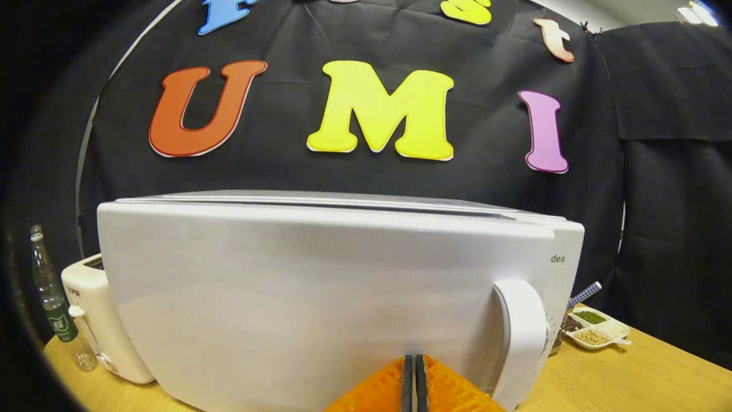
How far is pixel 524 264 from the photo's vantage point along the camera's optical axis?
0.12 metres

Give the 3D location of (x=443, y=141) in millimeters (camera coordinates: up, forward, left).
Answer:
(179, 618, -179)

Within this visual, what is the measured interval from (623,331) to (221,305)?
57.7 centimetres

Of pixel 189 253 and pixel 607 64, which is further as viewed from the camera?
pixel 607 64

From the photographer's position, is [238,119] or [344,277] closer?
[344,277]

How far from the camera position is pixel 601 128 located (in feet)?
2.04

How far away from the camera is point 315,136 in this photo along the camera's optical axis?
0.58 metres

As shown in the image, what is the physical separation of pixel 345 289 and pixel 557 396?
30.1cm

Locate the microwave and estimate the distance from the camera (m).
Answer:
(323,302), 0.119 m

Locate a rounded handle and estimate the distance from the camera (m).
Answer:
(520, 344), 0.099 m

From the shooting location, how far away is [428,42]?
62.3 centimetres

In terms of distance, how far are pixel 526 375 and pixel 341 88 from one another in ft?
2.18

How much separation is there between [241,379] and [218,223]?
0.11 meters

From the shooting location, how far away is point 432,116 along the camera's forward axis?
2.026ft

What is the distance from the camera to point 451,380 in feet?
0.30

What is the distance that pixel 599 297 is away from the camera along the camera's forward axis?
23.65 inches

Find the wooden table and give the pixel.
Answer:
(646, 379)

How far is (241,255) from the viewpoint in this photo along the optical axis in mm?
116

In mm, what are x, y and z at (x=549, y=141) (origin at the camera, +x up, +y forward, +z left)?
(228, 616, -497)
